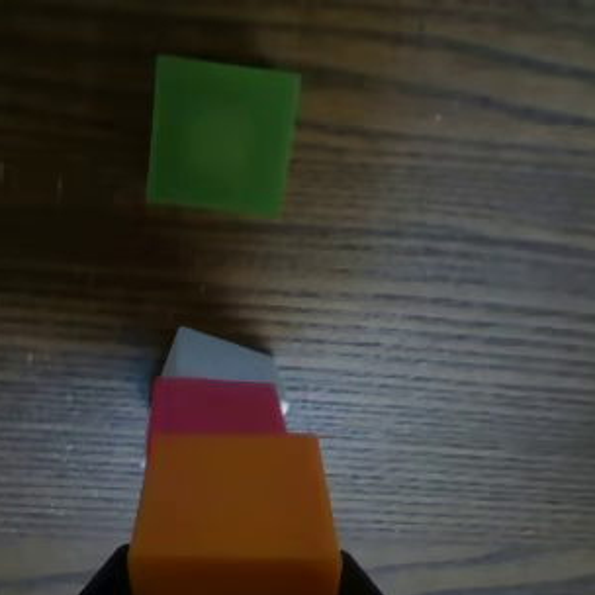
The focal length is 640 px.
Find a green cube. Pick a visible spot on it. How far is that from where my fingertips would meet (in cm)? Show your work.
Where the fingertips would meet: pixel (226, 588), depth ≈ 9.6 cm
Green cube: pixel (224, 116), depth ≈ 11.3 cm
Ahead = object depth - fingertip depth = 11.3 - 9.6 = 1.7 cm
Right of the fingertips ≈ 0.0 cm
Down from the fingertips ≈ -7.8 cm
Distance = √(ahead² + right² + down²) = √(1.7² + 0.0² + (-7.8)²) = 8.0 cm
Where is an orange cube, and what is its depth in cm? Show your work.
Pixel: (235, 564)
Opposite edges: (130, 563), (339, 563)
Apparent span = 339 - 130 = 209 px
Physical span ≈ 2.7 cm
Depth = focal length · physical span / apparent span = 640 · 2.7 / 209 = 8.3 cm
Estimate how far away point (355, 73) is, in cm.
13.7
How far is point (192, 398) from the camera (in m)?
0.126
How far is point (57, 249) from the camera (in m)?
0.147
